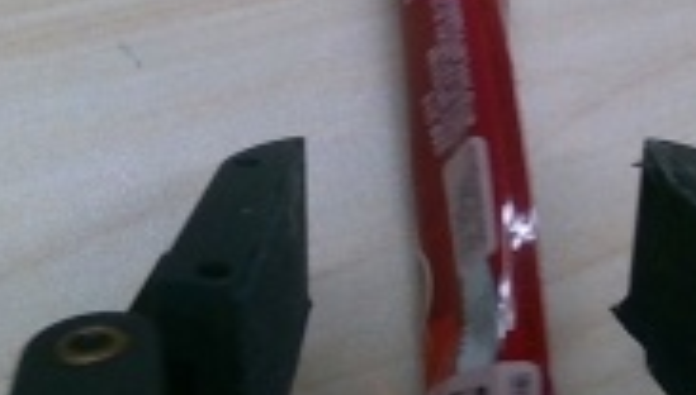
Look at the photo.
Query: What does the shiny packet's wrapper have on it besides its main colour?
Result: It has pale printed lettering and light label-like patches.
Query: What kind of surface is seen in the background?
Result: A pale wood-grain surface
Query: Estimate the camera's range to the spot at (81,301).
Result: 4.8 inches
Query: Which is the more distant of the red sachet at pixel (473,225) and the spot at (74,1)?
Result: The spot at (74,1)
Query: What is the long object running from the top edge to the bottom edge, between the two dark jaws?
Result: A shiny red packet
